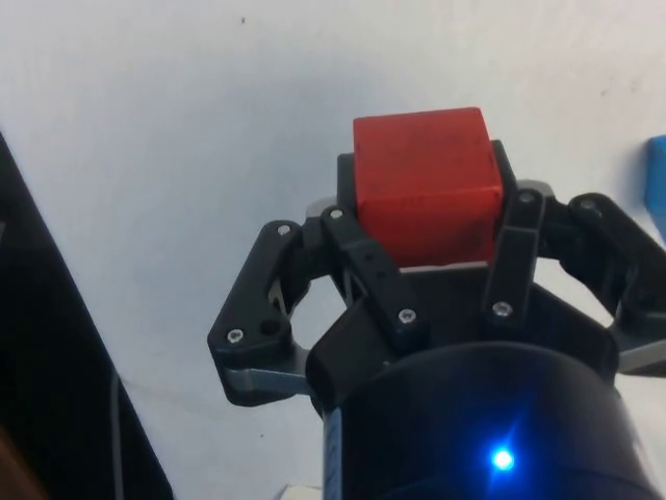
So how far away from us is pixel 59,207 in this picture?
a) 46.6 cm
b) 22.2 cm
a)
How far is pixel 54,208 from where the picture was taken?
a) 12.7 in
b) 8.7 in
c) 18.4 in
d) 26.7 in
c)
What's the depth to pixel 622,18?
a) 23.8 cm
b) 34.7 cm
b)
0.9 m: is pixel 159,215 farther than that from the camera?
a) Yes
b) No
b)
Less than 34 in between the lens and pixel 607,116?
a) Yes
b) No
a)
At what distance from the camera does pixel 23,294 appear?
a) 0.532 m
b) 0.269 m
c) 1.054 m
a)
